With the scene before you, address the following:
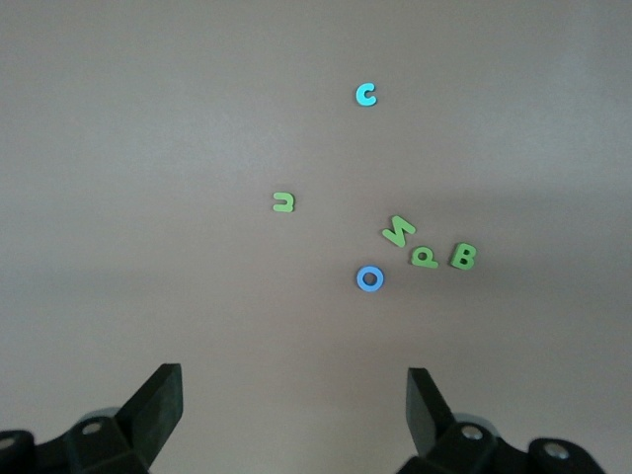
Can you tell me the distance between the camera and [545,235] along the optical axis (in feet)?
1.542

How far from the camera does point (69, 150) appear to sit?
0.475 metres

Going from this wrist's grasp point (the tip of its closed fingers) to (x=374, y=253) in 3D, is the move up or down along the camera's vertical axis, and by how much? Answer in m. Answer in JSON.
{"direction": "up", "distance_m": 0.047}

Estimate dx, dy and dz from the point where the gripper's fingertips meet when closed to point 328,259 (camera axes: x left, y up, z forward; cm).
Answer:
(-2.2, 4.0, 32.2)

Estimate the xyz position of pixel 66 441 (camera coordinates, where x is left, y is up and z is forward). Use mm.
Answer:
(67, -53, 100)

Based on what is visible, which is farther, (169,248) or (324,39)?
(169,248)

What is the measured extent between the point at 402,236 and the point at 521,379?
25.6 cm

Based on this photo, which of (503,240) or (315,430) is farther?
(315,430)

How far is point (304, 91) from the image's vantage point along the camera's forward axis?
451mm

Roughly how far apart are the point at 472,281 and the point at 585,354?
18.1 cm

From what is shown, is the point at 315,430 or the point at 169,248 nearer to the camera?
the point at 169,248

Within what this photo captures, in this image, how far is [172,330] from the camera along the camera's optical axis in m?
0.513

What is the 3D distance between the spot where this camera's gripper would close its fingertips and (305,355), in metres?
0.359

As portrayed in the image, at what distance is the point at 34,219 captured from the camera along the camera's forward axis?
0.493 meters

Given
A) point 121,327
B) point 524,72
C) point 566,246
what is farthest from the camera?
point 121,327

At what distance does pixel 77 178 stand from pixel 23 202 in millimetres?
82

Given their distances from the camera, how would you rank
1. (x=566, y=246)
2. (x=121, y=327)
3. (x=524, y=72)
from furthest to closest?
(x=121, y=327) > (x=566, y=246) > (x=524, y=72)

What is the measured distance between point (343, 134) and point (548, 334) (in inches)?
14.48

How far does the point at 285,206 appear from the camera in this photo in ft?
1.548

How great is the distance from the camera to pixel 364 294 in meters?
0.493

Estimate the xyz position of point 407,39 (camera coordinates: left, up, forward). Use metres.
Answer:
(-0.101, 0.232, 0.436)

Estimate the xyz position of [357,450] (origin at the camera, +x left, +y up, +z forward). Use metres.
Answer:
(-0.054, -0.294, 0.534)

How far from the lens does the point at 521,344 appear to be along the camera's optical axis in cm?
49.7

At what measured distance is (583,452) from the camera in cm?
9.6

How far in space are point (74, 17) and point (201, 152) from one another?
0.212 meters

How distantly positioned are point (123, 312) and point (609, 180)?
0.636 metres

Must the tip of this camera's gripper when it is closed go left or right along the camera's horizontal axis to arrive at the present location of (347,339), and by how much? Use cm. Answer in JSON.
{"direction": "right", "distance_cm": 4.7}
